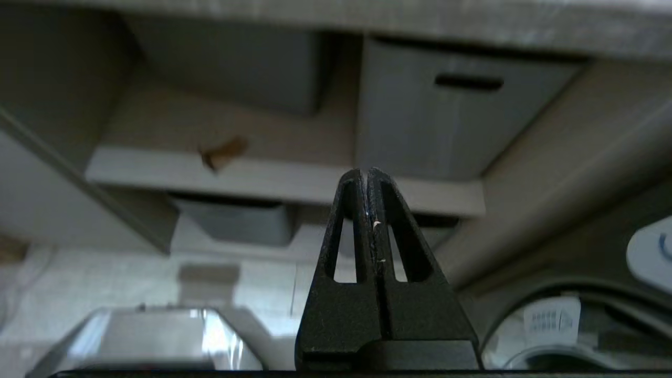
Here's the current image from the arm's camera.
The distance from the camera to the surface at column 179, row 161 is 61.3 cm.
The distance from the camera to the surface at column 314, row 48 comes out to 51.4 cm.
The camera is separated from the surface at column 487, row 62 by 35.8 cm.
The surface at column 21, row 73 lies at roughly 45.4 cm from the camera.
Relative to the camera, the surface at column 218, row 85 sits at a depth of 63.0 cm.
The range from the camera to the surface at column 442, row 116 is 45.1 cm.
